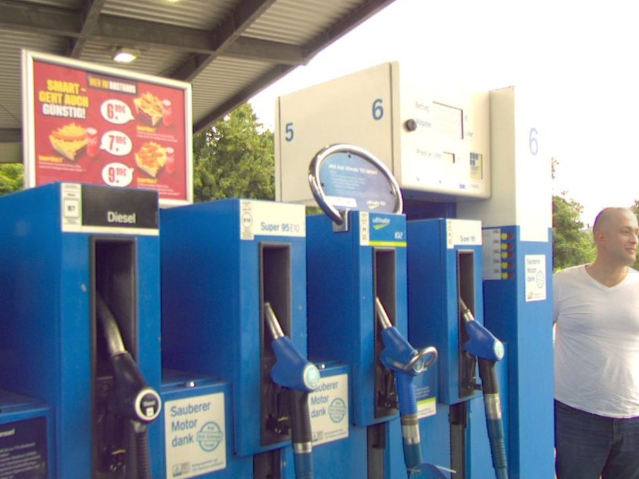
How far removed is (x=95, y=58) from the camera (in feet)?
4.91

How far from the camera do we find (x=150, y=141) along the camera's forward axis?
4.91ft

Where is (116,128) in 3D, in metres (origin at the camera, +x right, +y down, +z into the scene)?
(-0.44, -0.23, 1.43)

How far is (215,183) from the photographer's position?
1.65 meters

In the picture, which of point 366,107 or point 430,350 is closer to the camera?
point 366,107

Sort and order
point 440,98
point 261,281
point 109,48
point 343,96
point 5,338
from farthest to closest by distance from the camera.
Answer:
point 5,338 → point 343,96 → point 261,281 → point 440,98 → point 109,48

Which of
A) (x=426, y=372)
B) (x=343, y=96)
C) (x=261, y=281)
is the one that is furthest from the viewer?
(x=426, y=372)

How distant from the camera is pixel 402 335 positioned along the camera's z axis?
18.0 meters

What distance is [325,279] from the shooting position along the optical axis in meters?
1.72

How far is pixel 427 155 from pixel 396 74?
0.25 meters

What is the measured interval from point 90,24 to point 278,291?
816 millimetres

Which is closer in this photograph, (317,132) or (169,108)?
(169,108)

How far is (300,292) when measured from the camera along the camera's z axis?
1987 millimetres

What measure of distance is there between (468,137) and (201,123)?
80 centimetres

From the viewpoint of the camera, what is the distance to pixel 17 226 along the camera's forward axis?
24.4 meters

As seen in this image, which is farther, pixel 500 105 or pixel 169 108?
pixel 500 105

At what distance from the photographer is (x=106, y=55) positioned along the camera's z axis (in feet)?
4.09

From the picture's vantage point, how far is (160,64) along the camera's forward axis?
1.38 metres

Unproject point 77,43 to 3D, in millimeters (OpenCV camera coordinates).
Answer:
(-546, -425, 1474)

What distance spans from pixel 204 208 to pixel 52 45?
53 centimetres

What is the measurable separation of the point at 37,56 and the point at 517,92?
1493 millimetres

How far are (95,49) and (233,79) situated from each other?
350mm

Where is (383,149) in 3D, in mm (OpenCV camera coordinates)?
(164, -226, 1805)
